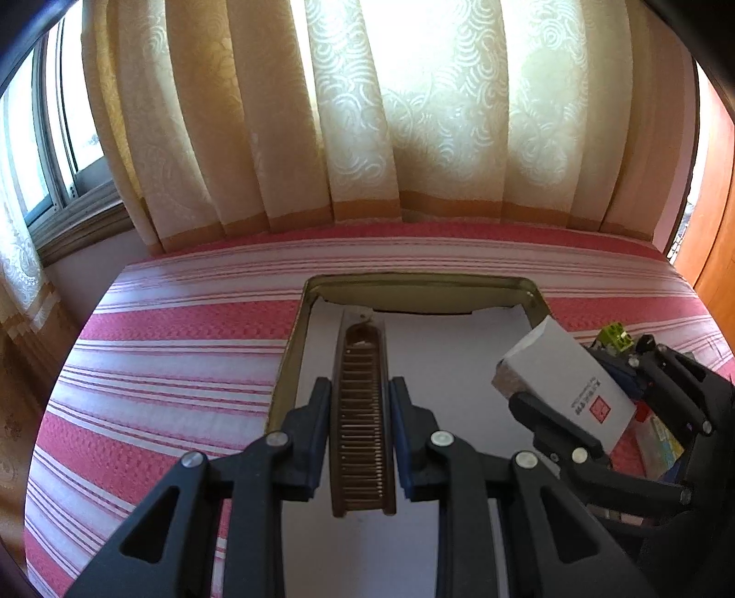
### The spot at [450, 309] closer than the spot at [307, 242]?
yes

### Give me the depth of the spot at [365, 306].
approx. 24.3cm

### camera to the spot at [463, 436] longer than camera to the spot at [564, 208]?
no

### What's nearer the camera in this picture, the spot at [246, 365] or the spot at [439, 393]?
the spot at [439, 393]

